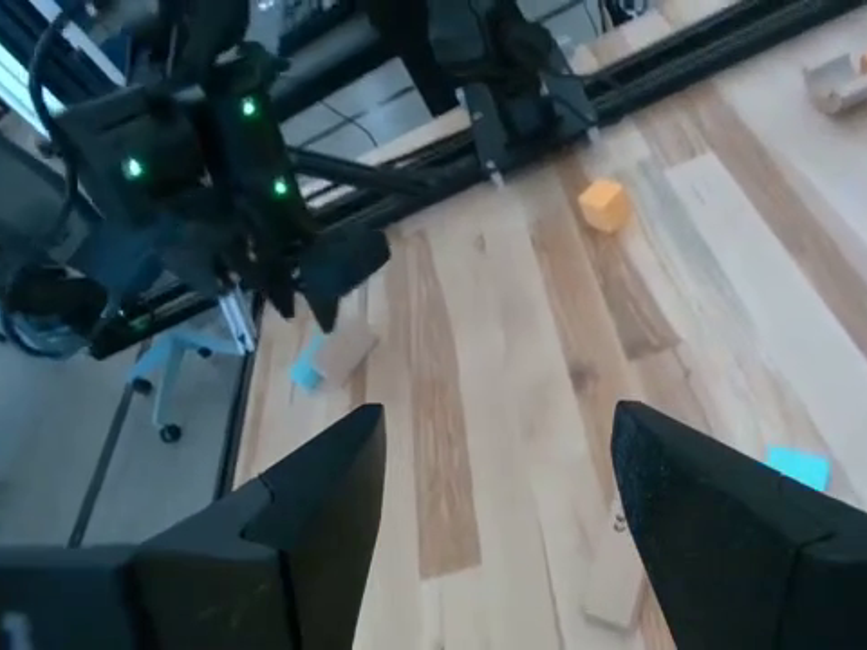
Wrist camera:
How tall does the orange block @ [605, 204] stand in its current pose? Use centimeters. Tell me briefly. It's 3.0 cm tall.
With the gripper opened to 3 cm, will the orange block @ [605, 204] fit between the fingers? No.
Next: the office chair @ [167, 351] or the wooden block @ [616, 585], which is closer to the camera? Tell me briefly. Should be the wooden block.
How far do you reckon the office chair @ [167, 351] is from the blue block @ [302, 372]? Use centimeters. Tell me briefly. Straight line: 194.8 cm.
